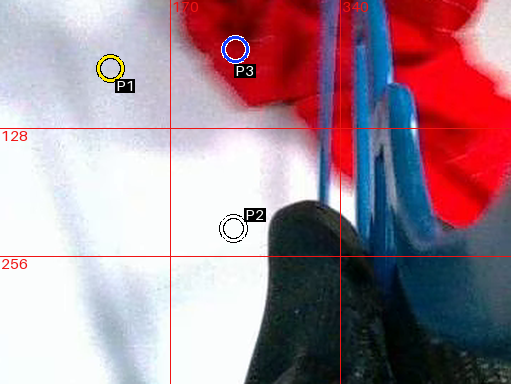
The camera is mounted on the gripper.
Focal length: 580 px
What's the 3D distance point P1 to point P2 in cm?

8.8 centimeters

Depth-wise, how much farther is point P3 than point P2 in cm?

4.7 centimeters

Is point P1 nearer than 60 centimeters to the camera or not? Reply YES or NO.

YES

